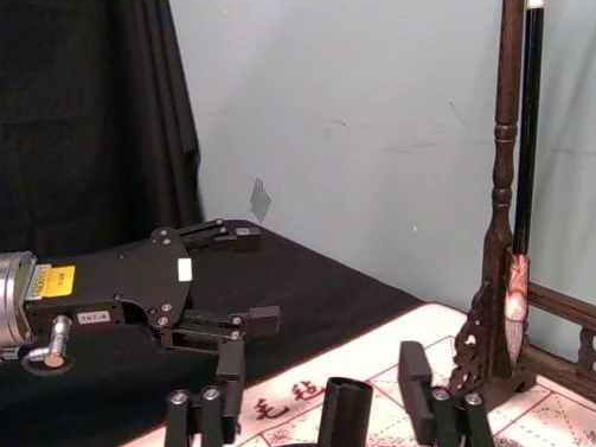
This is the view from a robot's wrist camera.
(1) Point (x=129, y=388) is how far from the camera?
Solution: 39.9 cm
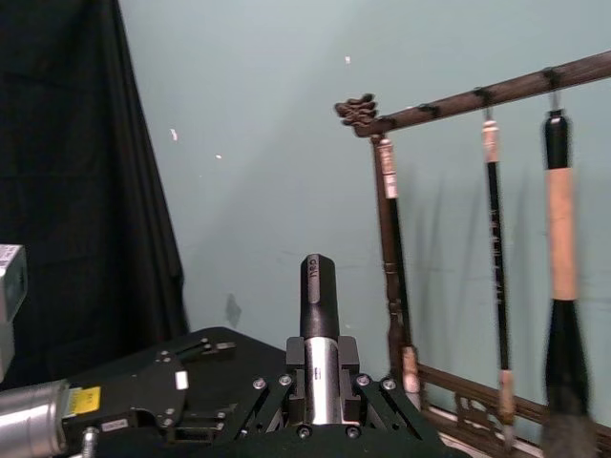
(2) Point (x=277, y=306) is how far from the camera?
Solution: 69.3 cm
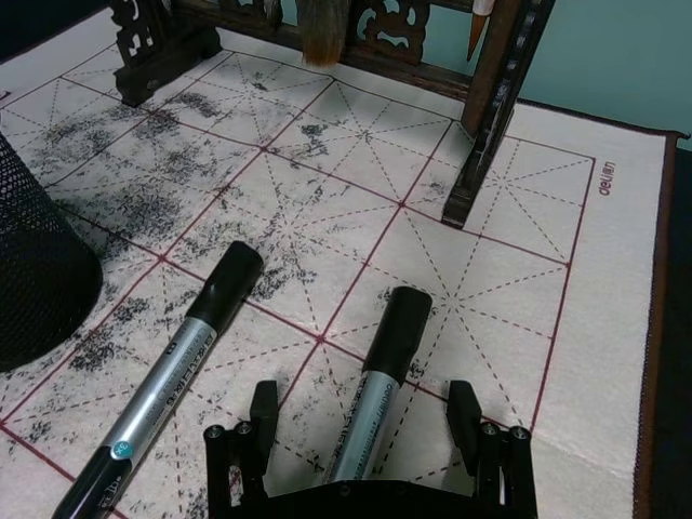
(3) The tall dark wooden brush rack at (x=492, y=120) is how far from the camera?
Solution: 21.4 cm
